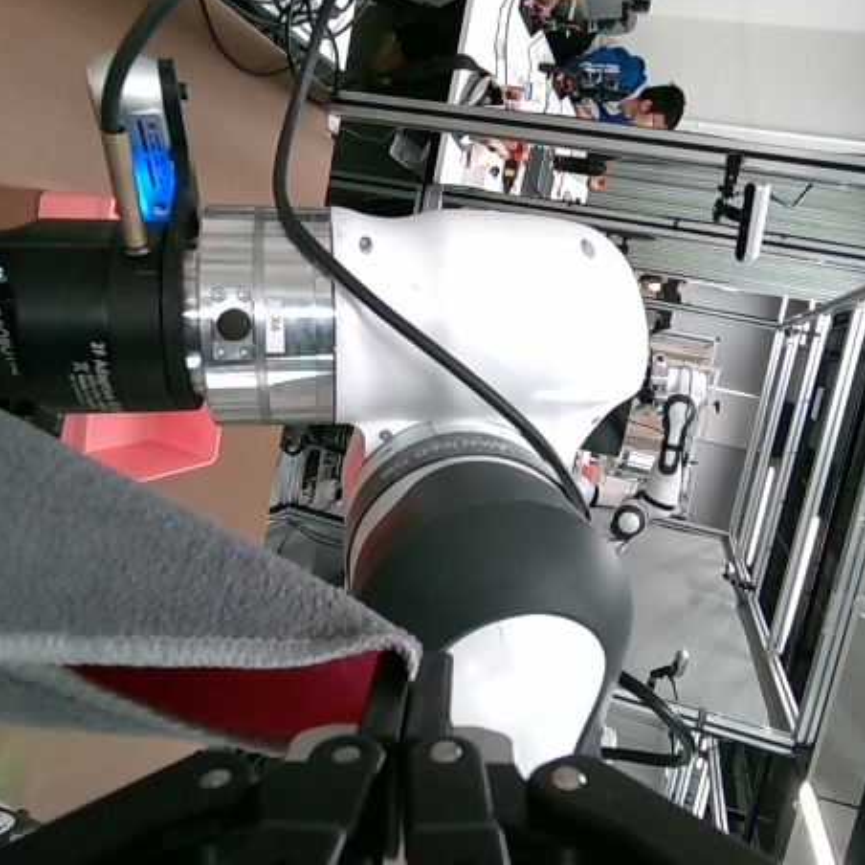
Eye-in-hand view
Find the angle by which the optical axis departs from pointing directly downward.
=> About 74°.
